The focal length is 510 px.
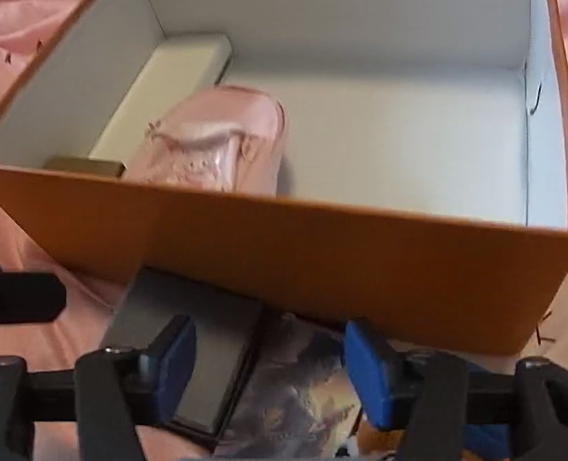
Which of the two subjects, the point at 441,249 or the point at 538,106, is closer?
the point at 441,249

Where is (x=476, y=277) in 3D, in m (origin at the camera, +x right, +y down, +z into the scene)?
(0.073, 0.018, 0.187)

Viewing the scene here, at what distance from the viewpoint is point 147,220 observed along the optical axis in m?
0.225

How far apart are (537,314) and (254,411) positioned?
0.137 metres

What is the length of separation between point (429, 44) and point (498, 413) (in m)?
0.316

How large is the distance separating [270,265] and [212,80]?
20.7 cm

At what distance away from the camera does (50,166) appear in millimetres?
305

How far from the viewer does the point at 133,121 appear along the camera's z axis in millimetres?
356

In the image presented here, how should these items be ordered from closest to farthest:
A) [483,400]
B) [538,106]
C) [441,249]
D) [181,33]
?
[483,400], [441,249], [538,106], [181,33]

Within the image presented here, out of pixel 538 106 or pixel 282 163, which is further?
pixel 282 163

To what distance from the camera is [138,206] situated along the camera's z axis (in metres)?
0.215

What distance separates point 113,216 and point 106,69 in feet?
0.553

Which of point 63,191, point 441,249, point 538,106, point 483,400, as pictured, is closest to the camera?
point 483,400

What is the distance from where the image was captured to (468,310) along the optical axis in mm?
211

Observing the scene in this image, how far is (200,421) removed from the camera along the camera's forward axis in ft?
0.739

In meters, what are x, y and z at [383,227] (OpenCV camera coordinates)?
(0.034, -0.001, 0.175)

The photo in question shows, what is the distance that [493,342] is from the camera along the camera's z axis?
233 mm

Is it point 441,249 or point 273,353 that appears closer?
point 441,249

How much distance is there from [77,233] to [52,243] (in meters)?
0.041

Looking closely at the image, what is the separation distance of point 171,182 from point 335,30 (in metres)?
0.176

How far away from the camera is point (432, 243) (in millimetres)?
175

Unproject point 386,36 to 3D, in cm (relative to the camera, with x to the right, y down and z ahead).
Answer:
(7.5, -13.9, 35.2)

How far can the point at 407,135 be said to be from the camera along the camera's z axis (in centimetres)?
33.2
